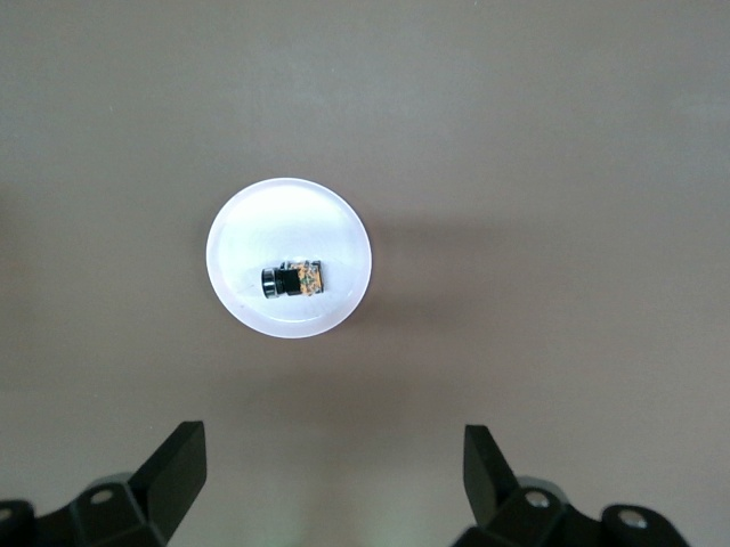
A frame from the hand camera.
### Point (464, 517) or point (232, 123), farther from camera?
Point (464, 517).

### From the camera's point of view, which is nearer: point (232, 58) or point (373, 331)?
Point (232, 58).

### Find the depth of point (691, 310). Measure in cm. Round it.
54 centimetres.

### Is point (585, 472) out past 40 centimetres from the camera? Yes or no?
Yes.

### How far is point (299, 294) from where the picture was taken? Measure in cm. Round it.
50 centimetres.

### What's the 3D distance point (464, 517) to point (585, 472)? Measure in cm. Round it.
18 centimetres.

### need distance point (373, 331) to point (299, 294)
Measure in cm. Round it.
10 centimetres.

### How long would a straight line from point (691, 310) to point (232, 58) be? Measure in cm. Round it.
61 centimetres.

